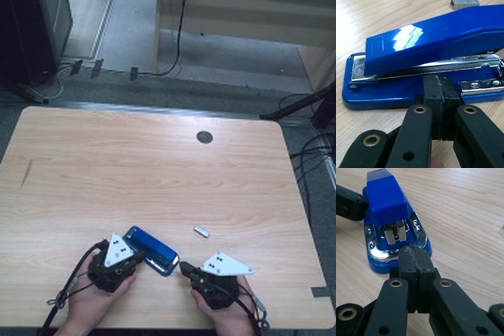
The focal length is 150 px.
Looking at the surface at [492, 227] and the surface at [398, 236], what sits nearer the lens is the surface at [398, 236].
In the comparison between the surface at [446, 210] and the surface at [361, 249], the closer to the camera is the surface at [361, 249].
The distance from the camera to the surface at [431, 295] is 2.9 inches.
